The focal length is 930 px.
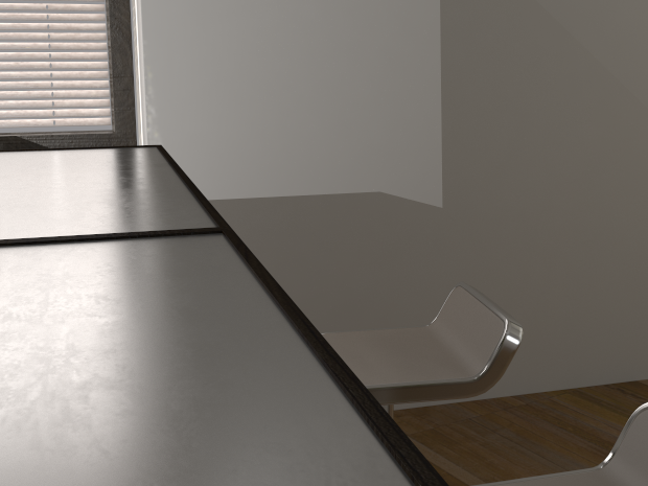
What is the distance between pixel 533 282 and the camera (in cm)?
376

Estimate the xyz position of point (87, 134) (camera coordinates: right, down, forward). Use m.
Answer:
(-0.88, -0.41, 3.50)

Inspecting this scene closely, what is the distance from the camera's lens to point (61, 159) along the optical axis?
2457 millimetres

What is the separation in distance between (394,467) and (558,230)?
10.8ft

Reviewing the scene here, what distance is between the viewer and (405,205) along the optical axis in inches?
140

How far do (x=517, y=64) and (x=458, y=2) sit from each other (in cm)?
34

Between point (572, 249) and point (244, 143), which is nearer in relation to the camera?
point (244, 143)

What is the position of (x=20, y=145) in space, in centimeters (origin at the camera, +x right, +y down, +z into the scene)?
(-110, -36, 345)

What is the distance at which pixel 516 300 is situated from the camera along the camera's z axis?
3757 mm

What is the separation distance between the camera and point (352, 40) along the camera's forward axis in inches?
134

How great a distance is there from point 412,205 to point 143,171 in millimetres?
1604

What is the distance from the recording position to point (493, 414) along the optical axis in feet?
11.9

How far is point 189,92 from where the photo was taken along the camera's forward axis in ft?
10.8

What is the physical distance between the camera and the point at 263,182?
342 centimetres

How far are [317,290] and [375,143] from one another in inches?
23.6

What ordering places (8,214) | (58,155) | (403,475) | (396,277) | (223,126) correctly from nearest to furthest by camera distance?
(403,475) → (8,214) → (58,155) → (223,126) → (396,277)

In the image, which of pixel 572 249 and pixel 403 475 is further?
pixel 572 249

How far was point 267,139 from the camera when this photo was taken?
11.1ft

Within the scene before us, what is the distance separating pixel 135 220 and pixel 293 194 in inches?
77.1

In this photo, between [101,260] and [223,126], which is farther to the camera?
[223,126]

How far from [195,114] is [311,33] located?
51 centimetres

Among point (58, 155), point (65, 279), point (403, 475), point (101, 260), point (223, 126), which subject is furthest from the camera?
point (223, 126)

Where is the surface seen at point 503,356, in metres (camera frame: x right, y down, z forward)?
(0.36, 0.23, 1.87)
